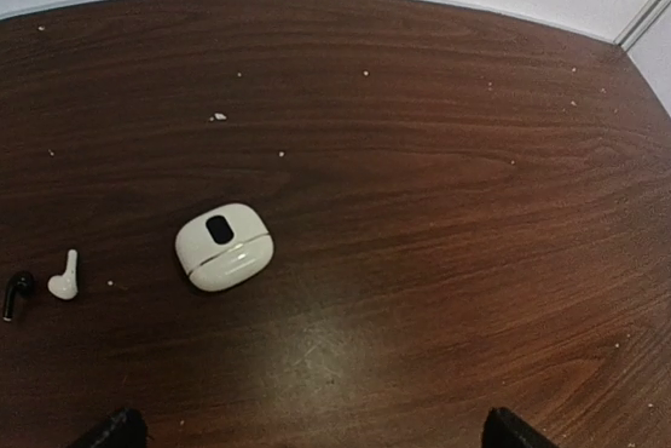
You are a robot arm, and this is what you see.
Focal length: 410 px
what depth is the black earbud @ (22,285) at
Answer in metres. 0.195m
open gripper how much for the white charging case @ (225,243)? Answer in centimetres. 5.2cm
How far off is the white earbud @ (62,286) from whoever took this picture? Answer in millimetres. 202mm
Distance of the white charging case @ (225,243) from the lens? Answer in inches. 8.7in
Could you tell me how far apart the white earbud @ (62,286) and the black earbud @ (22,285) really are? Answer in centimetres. 2.6cm
